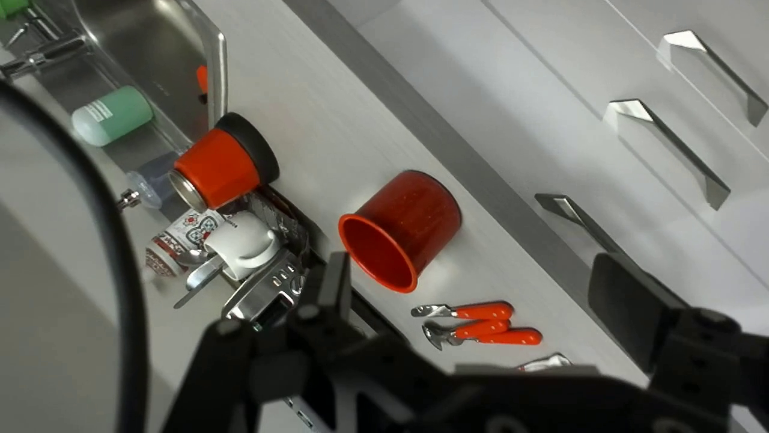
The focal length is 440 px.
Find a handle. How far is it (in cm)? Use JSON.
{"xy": [580, 219], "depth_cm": 43.5}
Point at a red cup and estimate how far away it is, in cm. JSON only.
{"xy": [408, 222], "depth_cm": 37.7}
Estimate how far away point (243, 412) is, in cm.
8.4
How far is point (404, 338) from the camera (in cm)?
72.9
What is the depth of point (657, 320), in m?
0.12
